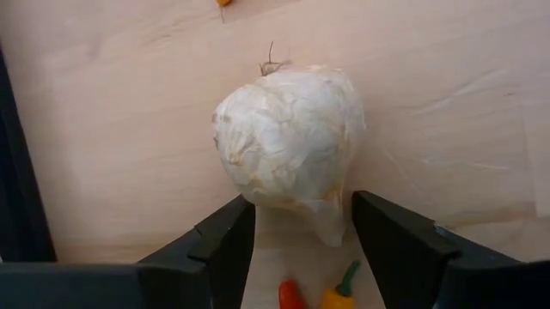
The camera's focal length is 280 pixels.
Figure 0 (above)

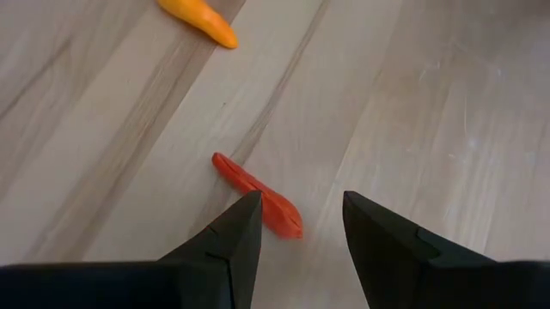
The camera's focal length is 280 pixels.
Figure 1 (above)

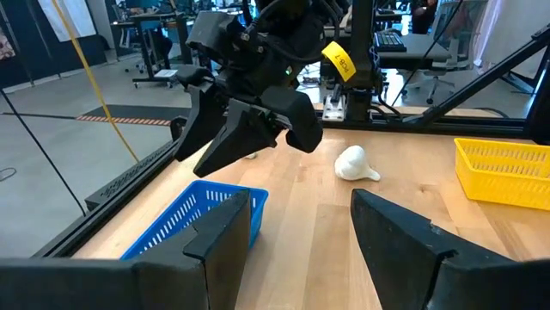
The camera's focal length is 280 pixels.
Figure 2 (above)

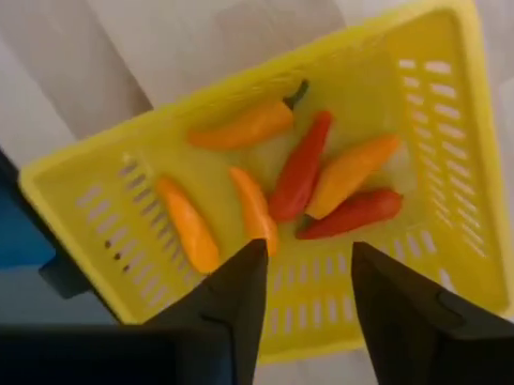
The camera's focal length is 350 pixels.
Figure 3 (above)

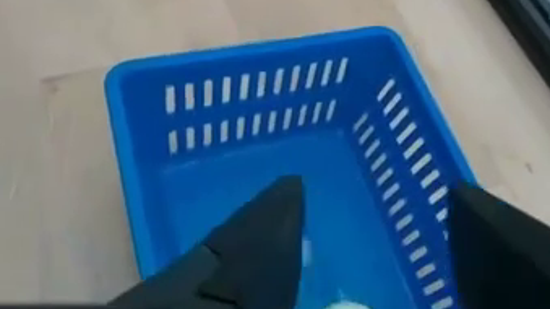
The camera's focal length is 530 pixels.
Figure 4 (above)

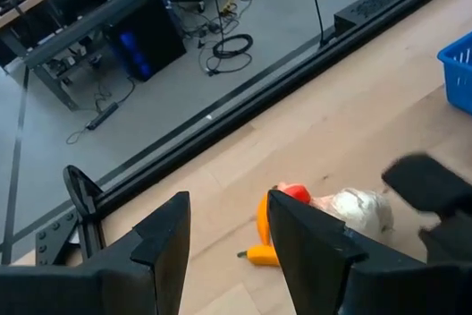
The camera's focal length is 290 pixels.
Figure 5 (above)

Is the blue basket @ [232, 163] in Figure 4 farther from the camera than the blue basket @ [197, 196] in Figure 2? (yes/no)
No
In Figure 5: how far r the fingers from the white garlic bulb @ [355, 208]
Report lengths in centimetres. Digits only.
14
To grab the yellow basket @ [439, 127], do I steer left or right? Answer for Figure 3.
right
